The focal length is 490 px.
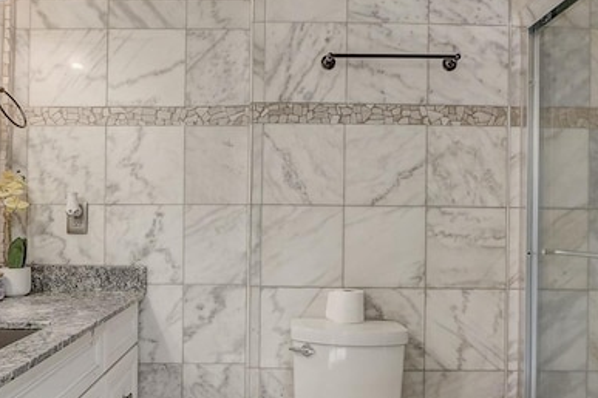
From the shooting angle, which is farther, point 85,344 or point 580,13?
point 580,13

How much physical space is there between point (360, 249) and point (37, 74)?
1.47 meters

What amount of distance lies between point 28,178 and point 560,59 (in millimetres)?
2067

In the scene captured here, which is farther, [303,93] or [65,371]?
[303,93]

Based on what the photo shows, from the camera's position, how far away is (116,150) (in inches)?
76.3

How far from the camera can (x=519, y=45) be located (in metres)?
2.03

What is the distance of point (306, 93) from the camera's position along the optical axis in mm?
1934

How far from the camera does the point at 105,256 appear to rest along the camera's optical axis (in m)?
1.91

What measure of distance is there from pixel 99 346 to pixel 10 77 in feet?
3.94

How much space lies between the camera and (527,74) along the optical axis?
199 cm

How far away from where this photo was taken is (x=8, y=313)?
1.40m

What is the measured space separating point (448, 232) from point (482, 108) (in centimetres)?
50

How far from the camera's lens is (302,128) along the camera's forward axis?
1.92 meters

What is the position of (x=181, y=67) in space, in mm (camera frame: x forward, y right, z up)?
(1966, -475, 528)

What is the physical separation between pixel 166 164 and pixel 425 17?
1171mm

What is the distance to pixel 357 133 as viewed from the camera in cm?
194

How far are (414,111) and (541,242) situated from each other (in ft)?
2.26

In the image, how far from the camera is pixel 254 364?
73.7 inches

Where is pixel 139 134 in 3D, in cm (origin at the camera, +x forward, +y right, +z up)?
(194, -64, 26)

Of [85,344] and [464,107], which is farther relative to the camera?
[464,107]

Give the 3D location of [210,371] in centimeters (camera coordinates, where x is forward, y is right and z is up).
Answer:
(190, -35, -68)
